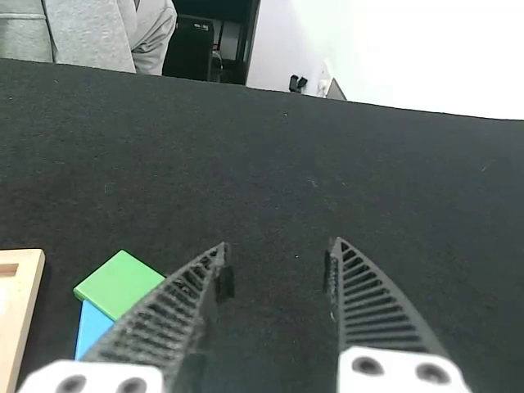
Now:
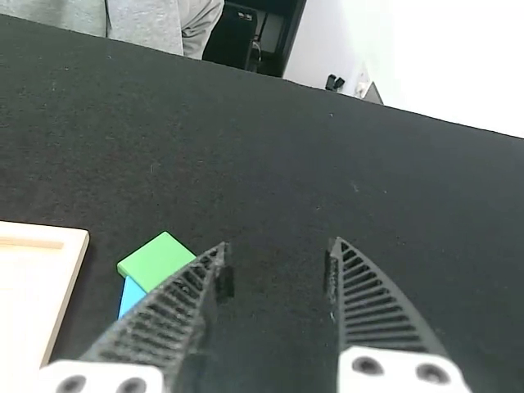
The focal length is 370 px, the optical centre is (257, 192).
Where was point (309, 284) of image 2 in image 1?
[273, 284]
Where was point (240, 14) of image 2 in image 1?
[196, 25]
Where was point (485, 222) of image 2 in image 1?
[442, 201]
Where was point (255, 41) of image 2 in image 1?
[214, 50]
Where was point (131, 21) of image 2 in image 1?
[76, 41]
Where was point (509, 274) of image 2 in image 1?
[469, 249]
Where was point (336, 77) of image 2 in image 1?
[298, 77]
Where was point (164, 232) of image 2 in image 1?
[121, 251]
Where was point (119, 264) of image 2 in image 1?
[75, 289]
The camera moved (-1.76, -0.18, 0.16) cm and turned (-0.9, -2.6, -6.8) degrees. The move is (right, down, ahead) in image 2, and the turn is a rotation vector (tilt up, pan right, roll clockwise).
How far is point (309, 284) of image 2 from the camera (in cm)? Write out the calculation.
Same point in image 1: (273, 284)
Lens distortion: small
With the camera's turn undone = (273, 284) rotated by (0.9, 2.6, 6.8) degrees = (279, 280)
Parallax in x = 279 - 309 = -30 px
Pixels from centre = 279 - 257 = 22 px
Depth = (focal length * move right - pixels from centre * move ahead) / parallax = (370 * (-1.76) - 22 * 0.16) / (-30) = (-651.2 - 3.52) / (-30) = -654.72 / (-30) = 21.8 cm
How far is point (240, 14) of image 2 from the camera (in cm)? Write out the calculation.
Same point in image 1: (196, 25)
Lens distortion: small
With the camera's turn undone = (196, 25) rotated by (0.9, 2.6, 6.8) degrees = (233, 14)
Parallax in x = 233 - 240 = -7 px, too small to triangulate
Depth: about 102.3 cm
